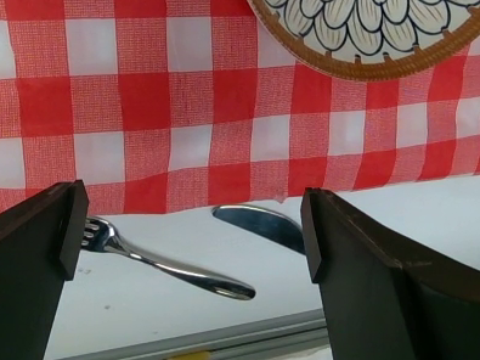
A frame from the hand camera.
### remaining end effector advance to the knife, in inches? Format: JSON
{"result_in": 4.0}

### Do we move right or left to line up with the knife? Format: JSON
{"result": "right"}

